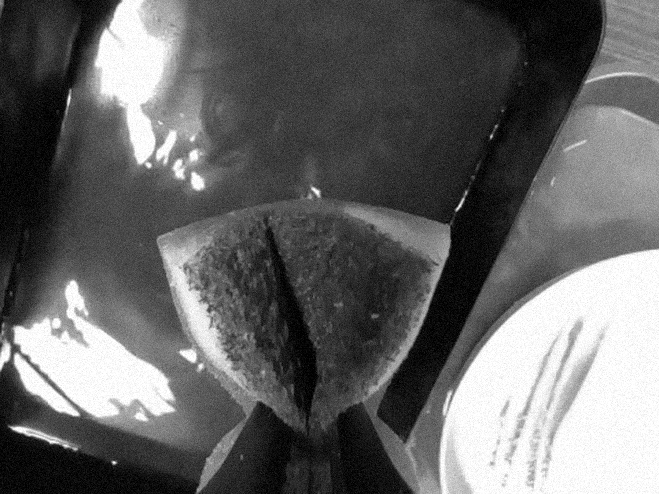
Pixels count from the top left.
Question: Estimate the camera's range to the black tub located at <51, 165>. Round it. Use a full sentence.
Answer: Measured from the camera, the black tub located at <51, 165> is 19cm away.

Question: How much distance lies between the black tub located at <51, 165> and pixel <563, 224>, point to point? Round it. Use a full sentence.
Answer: In the real scene, the black tub located at <51, 165> and pixel <563, 224> are separated by 23cm, point to point.

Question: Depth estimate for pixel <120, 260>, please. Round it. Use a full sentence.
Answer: Pixel <120, 260> lies at roughly 20cm from the camera.

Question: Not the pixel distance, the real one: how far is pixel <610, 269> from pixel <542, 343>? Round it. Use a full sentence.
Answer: The distance from pixel <610, 269> to pixel <542, 343> is 5cm.

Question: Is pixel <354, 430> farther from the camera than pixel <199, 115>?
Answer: no

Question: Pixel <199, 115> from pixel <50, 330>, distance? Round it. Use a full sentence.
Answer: The 3D distance between pixel <199, 115> and pixel <50, 330> comes to 12cm.

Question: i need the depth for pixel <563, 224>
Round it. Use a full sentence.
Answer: The z-distance from the camera to pixel <563, 224> is 21cm.

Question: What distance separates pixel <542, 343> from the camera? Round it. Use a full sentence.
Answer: Pixel <542, 343> is at a depth of 22cm.

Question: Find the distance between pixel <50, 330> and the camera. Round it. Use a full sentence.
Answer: The camera sees pixel <50, 330> at a depth of 20cm.

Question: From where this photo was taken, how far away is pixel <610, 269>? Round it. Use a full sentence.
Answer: The distance from the camera to pixel <610, 269> is 21cm.

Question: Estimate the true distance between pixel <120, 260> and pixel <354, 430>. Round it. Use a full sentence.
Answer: In the real scene, pixel <120, 260> and pixel <354, 430> are separated by 16cm, point to point.

